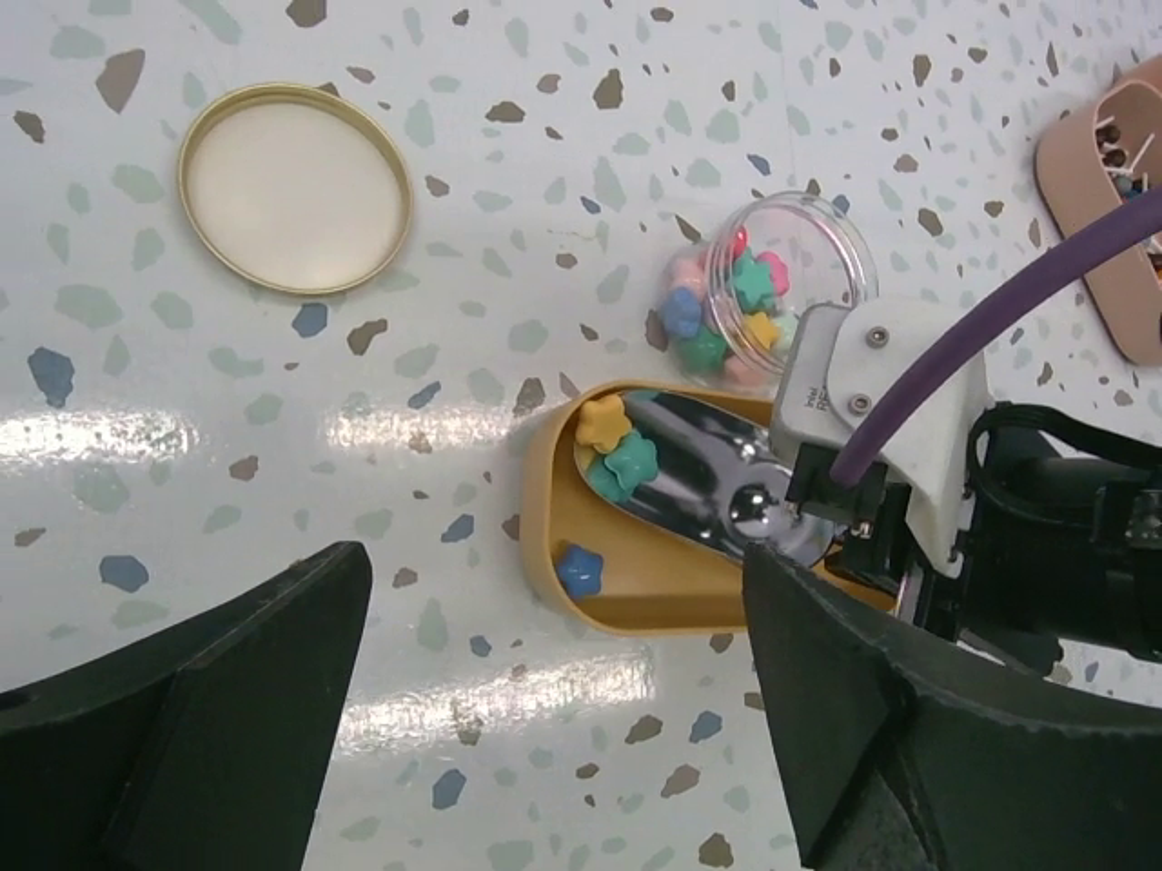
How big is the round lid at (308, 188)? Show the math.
True size ≈ 8.7 cm
Edge pixels: (180, 188), (411, 188)
Apparent size = 411 - 180 = 231 px
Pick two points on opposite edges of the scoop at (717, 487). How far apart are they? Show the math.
True size ≈ 5.6 cm
Edge pixels: (694, 541), (747, 421)
Apparent size = √((747 - 694)² + (541 - 421)²) = 131 px
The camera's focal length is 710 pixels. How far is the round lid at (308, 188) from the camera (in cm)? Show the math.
Distance = focal length × true size / apparent size = 710 × 8.7 / 231 = 26.7 cm
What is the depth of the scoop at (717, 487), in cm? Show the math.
Distance = focal length × true size / apparent size = 710 × 5.6 / 131 = 30.4 cm
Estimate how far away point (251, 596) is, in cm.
11.0
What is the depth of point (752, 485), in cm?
30.0
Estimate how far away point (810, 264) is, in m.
0.389
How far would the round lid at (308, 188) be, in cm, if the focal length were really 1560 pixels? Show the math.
Distance = focal length × true size / apparent size = 1560 × 8.7 / 231 = 58.8 cm
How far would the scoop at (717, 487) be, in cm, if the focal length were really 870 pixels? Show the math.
Distance = focal length × true size / apparent size = 870 × 5.6 / 131 = 37.2 cm
